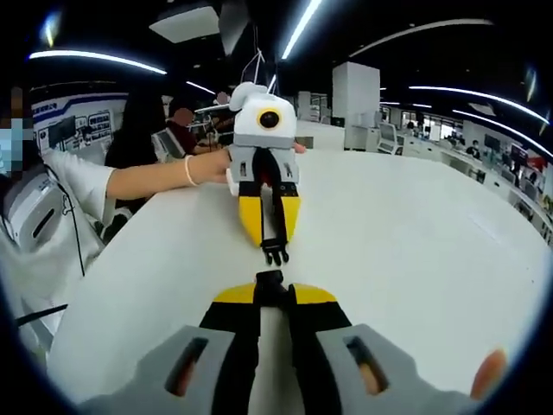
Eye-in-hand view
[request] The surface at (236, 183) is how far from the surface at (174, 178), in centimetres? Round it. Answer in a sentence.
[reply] The surface at (174, 178) and the surface at (236, 183) sit about 17 centimetres from each other.
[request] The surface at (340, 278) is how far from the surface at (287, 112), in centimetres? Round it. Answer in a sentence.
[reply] The surface at (287, 112) and the surface at (340, 278) sit about 18 centimetres from each other.
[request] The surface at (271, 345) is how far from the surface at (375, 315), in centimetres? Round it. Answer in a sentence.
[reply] The surface at (375, 315) and the surface at (271, 345) sit about 7 centimetres from each other.
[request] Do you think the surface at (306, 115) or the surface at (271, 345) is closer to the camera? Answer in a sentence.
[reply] Comparing the surface at (306, 115) and the surface at (271, 345), the smaller distance from the camera belongs to the surface at (271, 345).
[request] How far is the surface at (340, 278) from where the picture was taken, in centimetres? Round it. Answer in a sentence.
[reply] The surface at (340, 278) appears at a camera distance of 13 centimetres.
